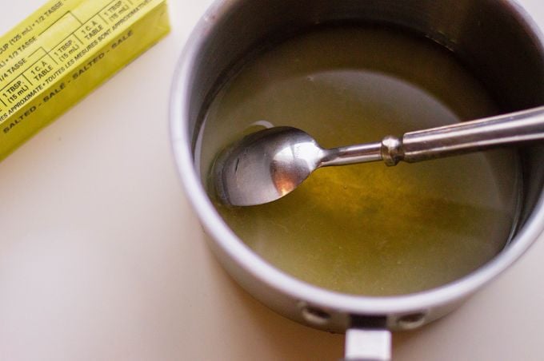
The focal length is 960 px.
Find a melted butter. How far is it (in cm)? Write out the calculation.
Pixel: (368, 197)
Edge pixels: (250, 61), (481, 264)
Apparent size = sqrt((481 - 250)^2 + (264 - 61)^2) = 308 px
Physical size ≈ 13.8 cm
Distance from the camera = focal length * physical size / apparent size = 960 * 13.8 / 308 = 43.0 cm
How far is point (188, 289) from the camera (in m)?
0.418
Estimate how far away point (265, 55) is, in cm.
45.0
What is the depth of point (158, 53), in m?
0.456
